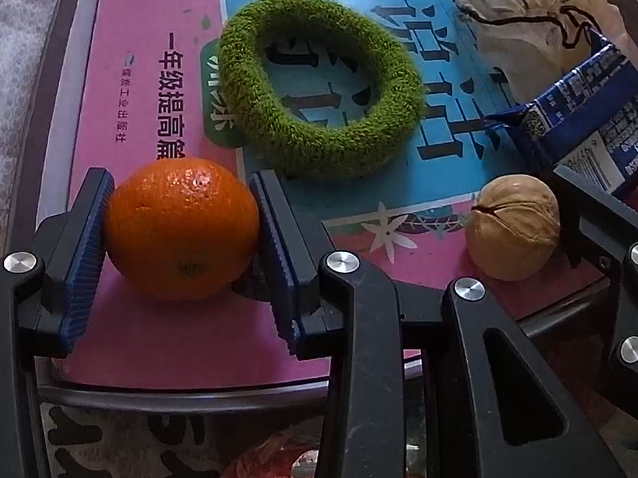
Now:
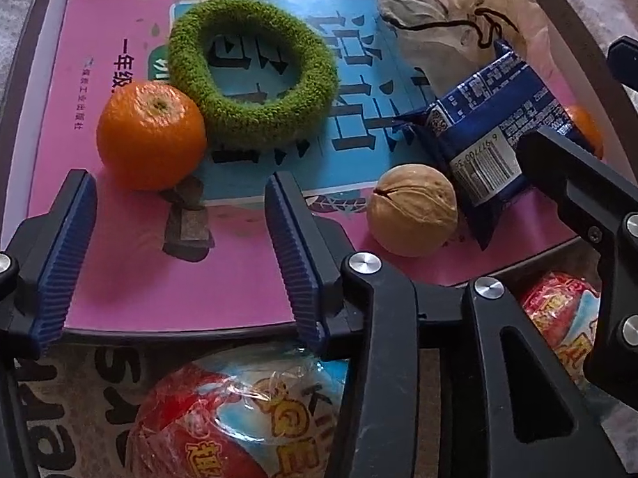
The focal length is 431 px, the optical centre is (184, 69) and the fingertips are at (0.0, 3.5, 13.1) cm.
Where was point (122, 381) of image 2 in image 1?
[183, 443]
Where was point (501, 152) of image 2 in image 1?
[599, 161]
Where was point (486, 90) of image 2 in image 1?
[586, 88]
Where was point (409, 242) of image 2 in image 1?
[517, 266]
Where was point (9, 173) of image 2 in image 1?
[39, 194]
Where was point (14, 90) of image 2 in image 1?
[42, 95]
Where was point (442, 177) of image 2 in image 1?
[547, 188]
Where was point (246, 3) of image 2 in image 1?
out of view
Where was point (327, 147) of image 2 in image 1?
[412, 156]
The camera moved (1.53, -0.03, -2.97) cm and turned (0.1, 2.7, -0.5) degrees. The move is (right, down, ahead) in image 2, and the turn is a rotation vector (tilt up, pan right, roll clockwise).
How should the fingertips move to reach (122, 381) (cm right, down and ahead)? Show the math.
Match in image 1: (183, 443)
Lens distortion: too large to triangulate
Estimated depth ≈ 11.5 cm
Right of the camera ≈ -2.1 cm
Down from the camera ≈ 10.4 cm
Offset = (right, down, depth) − fingertips = (-2.1, 10.4, 11.5) − (0.0, 3.5, 13.1) = (-2.1, 6.9, -1.6) cm
Between the fingers? no
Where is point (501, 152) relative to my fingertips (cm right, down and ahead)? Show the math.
Match in image 1: (599, 161)
Lens distortion: too large to triangulate
Estimated depth ≈ 12.8 cm
Right of the camera ≈ 11.9 cm
Down from the camera ≈ 3.1 cm
Offset = (right, down, depth) − fingertips = (11.9, 3.1, 12.8) − (0.0, 3.5, 13.1) = (11.9, -0.4, -0.3) cm
Between the fingers? no
